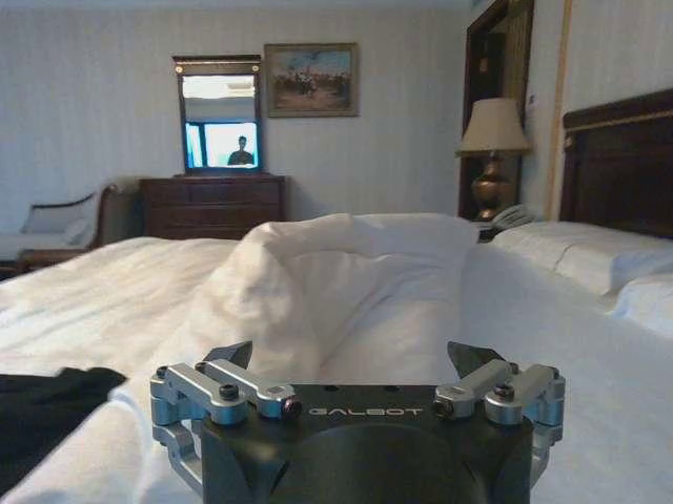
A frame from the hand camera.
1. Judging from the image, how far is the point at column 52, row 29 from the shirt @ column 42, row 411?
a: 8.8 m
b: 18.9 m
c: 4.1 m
c
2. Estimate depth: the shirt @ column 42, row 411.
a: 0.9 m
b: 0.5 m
b
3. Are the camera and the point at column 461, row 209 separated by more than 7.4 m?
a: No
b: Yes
a
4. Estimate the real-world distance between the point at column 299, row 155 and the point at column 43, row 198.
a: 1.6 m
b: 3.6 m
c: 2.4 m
c
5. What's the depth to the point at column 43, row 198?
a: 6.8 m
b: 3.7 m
b
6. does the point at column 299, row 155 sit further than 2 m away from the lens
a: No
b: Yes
b
